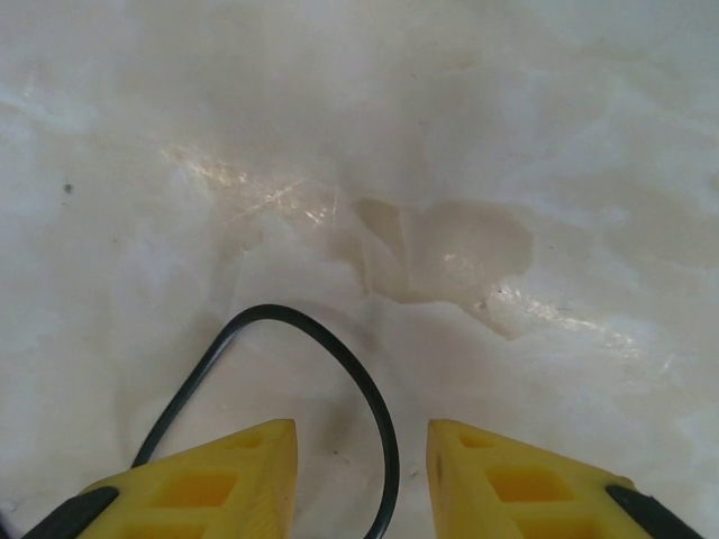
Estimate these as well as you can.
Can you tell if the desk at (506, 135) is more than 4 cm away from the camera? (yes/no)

yes

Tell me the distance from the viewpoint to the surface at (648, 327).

9.9 cm

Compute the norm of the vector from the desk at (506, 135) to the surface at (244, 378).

8.1 cm

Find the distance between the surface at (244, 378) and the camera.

10.5 cm

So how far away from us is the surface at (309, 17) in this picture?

9.3 cm

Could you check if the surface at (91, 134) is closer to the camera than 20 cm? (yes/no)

yes

